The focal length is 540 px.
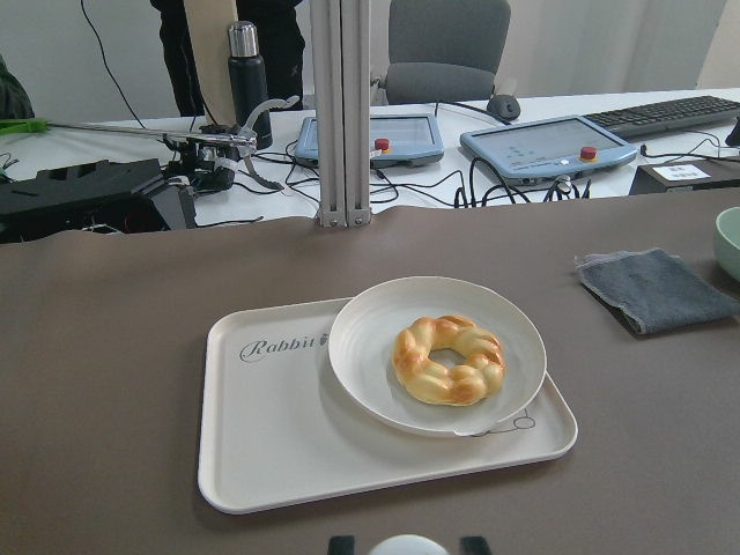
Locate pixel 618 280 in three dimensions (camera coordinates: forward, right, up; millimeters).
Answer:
(607, 279, 0)

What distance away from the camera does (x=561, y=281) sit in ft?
2.03

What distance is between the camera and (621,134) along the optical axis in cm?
117.1

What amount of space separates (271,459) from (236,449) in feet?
0.10

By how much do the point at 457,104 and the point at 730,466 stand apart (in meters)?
1.11

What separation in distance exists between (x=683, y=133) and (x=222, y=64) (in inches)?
40.68

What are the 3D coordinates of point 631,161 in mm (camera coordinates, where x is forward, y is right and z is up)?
(1089, 529, 242)

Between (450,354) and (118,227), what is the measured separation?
1.800ft

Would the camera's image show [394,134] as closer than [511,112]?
Yes

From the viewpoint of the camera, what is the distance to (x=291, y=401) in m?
0.48

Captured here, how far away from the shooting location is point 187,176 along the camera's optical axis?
3.197 feet

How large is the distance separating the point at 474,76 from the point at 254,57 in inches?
46.08

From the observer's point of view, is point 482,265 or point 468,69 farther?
point 468,69

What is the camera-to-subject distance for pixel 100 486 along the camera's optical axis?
16.31 inches

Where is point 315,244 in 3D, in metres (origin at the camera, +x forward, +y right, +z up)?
(0.677, -0.070, 0.045)

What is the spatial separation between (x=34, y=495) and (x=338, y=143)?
0.46 m

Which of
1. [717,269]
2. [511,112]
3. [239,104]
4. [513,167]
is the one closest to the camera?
[717,269]

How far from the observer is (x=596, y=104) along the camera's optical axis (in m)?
1.36

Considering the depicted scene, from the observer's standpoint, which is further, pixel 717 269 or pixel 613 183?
pixel 613 183

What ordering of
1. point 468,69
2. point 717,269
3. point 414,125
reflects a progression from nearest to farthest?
point 717,269 → point 414,125 → point 468,69

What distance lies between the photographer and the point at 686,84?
215.0cm

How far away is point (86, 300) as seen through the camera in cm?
59.1

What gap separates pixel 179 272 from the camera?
2.072 feet
